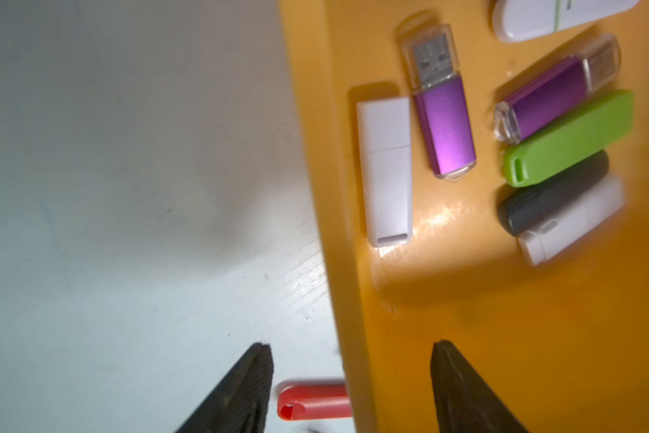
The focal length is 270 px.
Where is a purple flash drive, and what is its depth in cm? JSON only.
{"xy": [443, 124], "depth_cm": 10.1}
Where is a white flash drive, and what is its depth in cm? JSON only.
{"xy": [386, 171], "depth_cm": 10.6}
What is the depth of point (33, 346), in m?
0.112
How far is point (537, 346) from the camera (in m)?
0.125
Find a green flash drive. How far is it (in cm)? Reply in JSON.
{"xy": [568, 136], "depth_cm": 11.0}
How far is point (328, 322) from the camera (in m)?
0.137
